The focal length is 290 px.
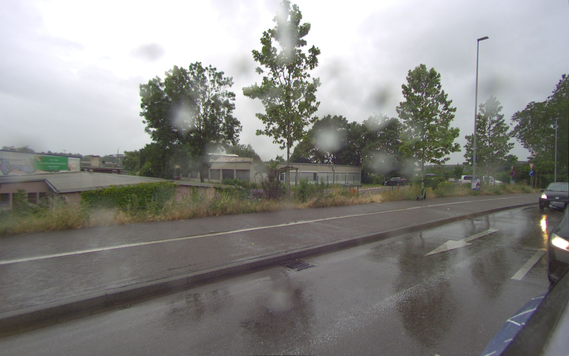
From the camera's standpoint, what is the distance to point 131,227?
678cm

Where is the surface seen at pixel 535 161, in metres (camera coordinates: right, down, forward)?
(34.57, -1.73, 39.90)

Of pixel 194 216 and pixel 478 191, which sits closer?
pixel 194 216

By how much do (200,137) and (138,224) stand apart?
1131 inches

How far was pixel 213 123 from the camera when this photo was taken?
3568 cm

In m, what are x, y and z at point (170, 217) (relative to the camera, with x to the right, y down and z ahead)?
(-3.01, 1.13, 8.02)

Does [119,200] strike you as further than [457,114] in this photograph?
No

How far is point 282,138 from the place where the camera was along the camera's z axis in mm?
13484

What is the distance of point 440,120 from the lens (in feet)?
65.9

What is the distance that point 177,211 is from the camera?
846cm

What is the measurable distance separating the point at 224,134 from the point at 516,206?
31.5m

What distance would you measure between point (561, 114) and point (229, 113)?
53.3 metres

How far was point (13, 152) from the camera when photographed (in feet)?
139

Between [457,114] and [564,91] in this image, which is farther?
[564,91]

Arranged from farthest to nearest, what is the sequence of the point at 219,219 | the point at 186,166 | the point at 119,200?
1. the point at 186,166
2. the point at 119,200
3. the point at 219,219

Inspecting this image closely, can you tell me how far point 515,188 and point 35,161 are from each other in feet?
201

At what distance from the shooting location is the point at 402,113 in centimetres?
2040

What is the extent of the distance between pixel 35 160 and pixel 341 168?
5246 centimetres

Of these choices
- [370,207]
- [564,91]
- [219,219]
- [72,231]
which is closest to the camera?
[72,231]

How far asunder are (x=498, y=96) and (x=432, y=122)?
37.3 ft

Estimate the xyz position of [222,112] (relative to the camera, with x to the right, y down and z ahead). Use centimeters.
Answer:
(-745, -759, 3767)

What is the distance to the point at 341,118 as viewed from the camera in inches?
2895

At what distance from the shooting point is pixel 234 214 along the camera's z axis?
9.27 m
